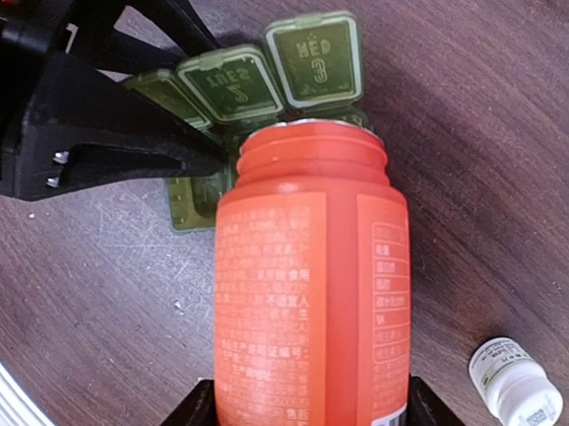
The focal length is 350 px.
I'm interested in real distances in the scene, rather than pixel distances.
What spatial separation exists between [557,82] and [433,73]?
0.224 feet

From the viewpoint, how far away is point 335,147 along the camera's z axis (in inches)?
3.33

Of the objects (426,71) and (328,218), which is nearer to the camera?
(328,218)

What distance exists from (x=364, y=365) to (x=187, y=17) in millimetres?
129

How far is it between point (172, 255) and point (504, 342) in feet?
0.551

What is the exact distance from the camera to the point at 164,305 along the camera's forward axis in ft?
0.559

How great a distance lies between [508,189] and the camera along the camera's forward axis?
134mm

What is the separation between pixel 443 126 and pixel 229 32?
111 millimetres

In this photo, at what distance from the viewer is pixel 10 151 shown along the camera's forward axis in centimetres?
7.1

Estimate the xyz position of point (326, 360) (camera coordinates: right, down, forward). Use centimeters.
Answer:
(0.8, 3.1, 6.7)

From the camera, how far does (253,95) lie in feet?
0.395

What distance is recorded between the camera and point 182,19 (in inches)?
4.46

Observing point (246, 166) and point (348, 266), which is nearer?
point (348, 266)

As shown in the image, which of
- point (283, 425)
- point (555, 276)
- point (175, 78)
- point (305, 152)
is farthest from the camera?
point (555, 276)

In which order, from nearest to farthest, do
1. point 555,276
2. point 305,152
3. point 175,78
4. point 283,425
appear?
point 283,425 → point 305,152 → point 175,78 → point 555,276

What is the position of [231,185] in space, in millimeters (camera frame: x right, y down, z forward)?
(-23, -12, 150)

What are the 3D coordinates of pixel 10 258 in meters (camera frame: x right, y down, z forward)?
(-0.200, 0.032, 0.195)

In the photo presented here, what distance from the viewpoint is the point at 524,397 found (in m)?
0.094

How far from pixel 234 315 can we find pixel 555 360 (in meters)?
0.175

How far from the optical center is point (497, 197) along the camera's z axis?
0.135 m

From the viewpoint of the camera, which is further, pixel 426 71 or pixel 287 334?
pixel 426 71

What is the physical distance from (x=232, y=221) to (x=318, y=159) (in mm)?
26

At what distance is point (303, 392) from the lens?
0.065m
